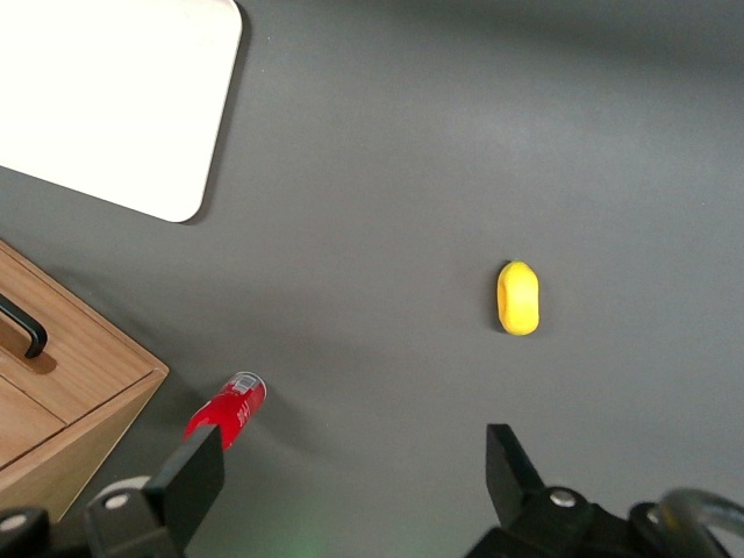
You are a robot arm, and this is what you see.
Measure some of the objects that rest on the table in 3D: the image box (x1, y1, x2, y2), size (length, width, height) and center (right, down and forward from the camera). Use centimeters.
yellow object: [496, 260, 539, 336], [7.8, 4.1, 5.4], [16.3, 1.9, 51.1] cm

